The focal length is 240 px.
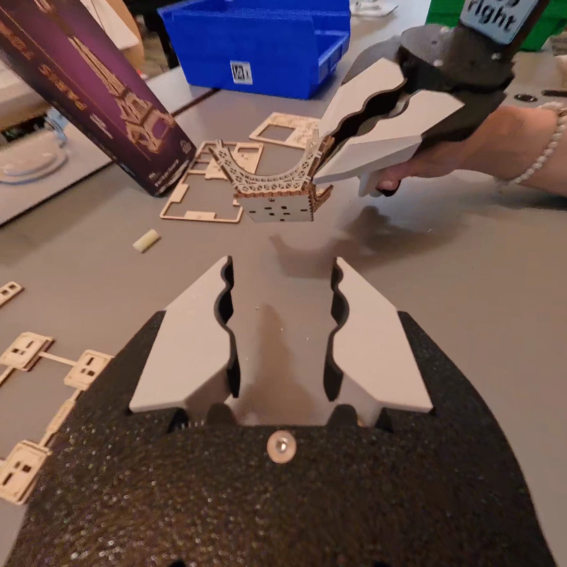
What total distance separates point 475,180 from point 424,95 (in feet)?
0.654

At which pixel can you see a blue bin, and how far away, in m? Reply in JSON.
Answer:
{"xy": [260, 46], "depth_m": 0.387}

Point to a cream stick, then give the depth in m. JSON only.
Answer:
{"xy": [146, 240], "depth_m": 0.236}

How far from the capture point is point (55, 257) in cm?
23.6

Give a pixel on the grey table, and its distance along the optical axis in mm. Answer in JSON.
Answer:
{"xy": [444, 322], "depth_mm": 186}

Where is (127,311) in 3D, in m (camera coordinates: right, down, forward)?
(-0.132, 0.023, 0.200)

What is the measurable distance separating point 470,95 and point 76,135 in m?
0.506

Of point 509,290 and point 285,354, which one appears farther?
point 509,290

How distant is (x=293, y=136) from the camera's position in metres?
0.353

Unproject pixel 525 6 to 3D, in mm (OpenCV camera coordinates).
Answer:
(140, -160, 138)

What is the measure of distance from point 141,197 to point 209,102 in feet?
0.902

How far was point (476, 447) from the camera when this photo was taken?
0.054 m

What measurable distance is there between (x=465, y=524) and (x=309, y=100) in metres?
0.537

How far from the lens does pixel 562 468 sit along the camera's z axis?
13.5 centimetres

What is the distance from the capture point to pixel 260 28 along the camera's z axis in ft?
1.207

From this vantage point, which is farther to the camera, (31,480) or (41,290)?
(41,290)

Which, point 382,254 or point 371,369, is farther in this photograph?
point 382,254

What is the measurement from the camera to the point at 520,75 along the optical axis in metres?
0.465

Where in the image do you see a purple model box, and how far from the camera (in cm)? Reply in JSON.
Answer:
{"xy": [92, 91], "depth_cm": 22.9}

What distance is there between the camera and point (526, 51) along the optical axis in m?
0.546

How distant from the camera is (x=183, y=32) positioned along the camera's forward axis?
1.361 feet
